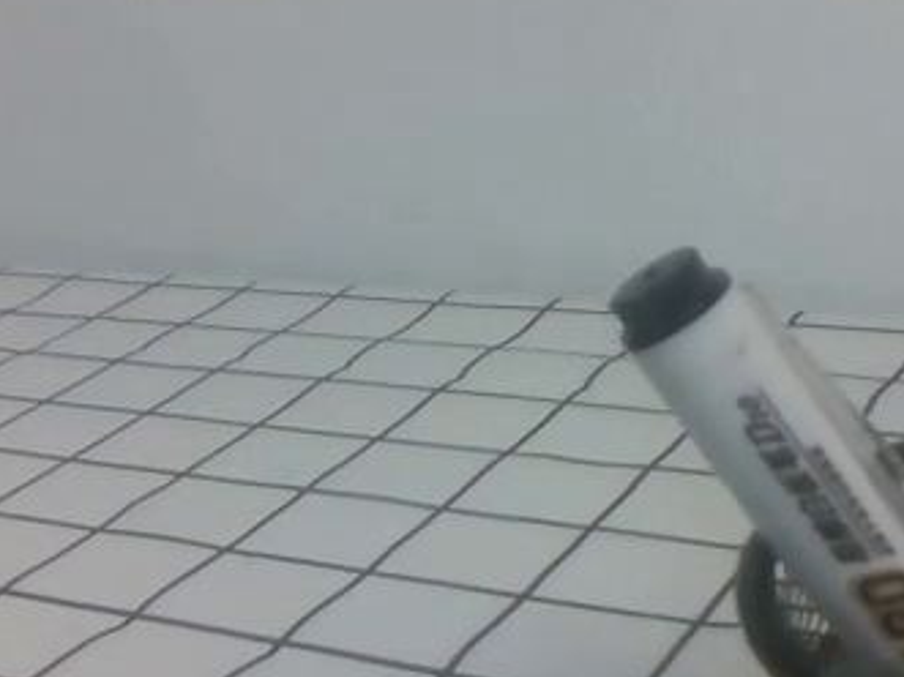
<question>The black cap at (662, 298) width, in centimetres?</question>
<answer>1.3</answer>
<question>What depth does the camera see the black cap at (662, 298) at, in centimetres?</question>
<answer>20.1</answer>
